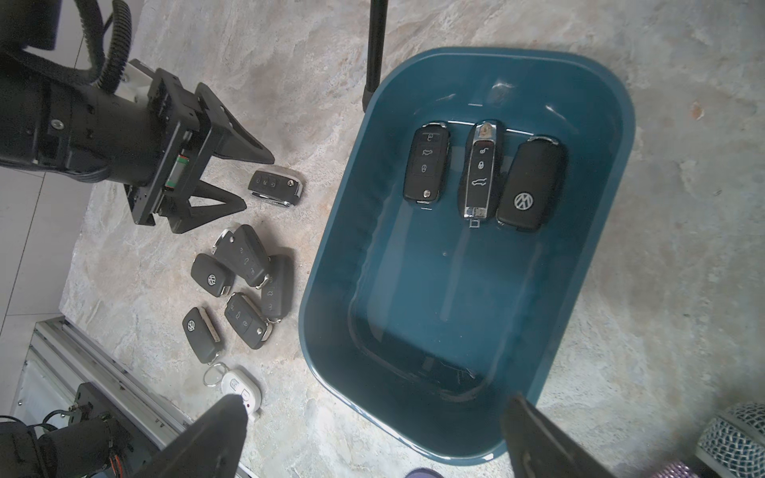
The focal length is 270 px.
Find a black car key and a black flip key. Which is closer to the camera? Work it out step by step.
Black car key: pixel (428, 151), depth ≈ 23.6 cm
Black flip key: pixel (253, 329), depth ≈ 30.0 cm
Compare the depths: 23.6 < 30.0
Closer: black car key
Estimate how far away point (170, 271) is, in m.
0.393
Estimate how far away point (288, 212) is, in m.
0.321
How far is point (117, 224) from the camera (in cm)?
46.1
